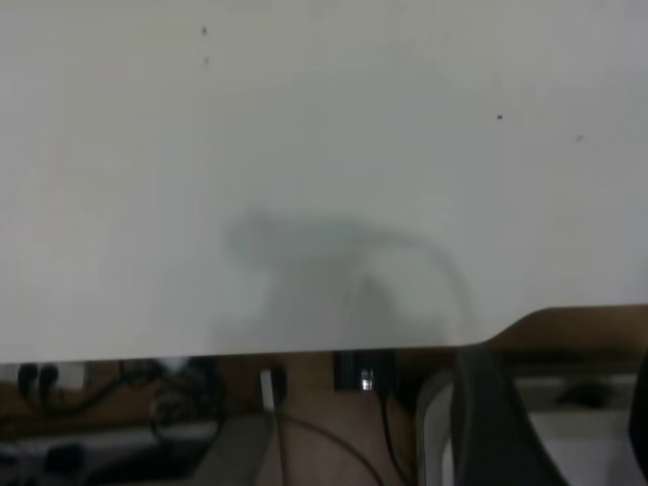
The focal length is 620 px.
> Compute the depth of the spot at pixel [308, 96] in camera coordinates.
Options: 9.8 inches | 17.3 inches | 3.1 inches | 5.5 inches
17.3 inches
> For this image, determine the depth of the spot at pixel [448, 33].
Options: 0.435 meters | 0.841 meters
0.435 meters
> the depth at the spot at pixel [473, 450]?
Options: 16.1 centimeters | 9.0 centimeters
9.0 centimeters
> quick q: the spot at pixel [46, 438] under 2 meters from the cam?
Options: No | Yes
Yes
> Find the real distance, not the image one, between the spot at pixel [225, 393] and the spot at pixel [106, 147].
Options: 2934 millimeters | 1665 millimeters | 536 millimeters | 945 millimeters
945 millimeters
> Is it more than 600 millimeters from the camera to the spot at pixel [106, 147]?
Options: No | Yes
No
